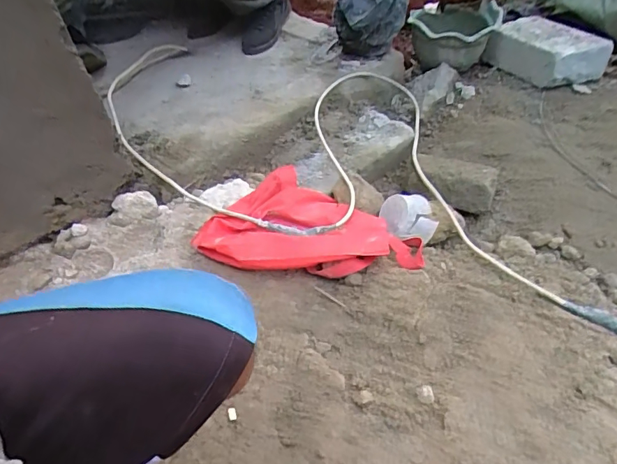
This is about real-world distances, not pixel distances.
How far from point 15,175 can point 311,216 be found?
528mm

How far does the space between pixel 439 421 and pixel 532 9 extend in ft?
4.649

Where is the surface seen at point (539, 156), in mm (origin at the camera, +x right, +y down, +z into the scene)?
(528, -172, 1101)

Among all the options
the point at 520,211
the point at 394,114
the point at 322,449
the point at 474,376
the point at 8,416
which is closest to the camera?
the point at 8,416

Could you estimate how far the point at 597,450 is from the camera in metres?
0.635

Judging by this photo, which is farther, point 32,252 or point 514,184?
point 514,184

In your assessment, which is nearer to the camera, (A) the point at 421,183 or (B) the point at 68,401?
(B) the point at 68,401

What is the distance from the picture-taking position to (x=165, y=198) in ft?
3.423

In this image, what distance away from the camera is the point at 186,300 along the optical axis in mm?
352

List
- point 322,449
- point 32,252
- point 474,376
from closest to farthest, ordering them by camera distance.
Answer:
point 322,449
point 474,376
point 32,252

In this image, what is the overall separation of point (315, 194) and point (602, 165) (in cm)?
63.6

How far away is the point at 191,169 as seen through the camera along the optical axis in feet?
3.534

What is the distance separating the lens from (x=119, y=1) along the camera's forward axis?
181.3 centimetres

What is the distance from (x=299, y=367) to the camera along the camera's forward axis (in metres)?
0.755

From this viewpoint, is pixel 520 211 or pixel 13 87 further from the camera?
pixel 520 211

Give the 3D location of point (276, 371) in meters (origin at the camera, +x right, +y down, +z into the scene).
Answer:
(-0.050, 0.220, 0.761)

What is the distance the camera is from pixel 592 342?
75.2cm

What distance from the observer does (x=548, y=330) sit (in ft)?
2.532

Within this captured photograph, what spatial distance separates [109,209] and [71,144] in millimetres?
161

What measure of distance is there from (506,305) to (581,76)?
748 mm

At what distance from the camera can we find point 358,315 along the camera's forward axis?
80.3 cm

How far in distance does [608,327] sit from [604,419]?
17.6 cm

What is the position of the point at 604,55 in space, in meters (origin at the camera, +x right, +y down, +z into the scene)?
(0.756, -0.450, 1.228)
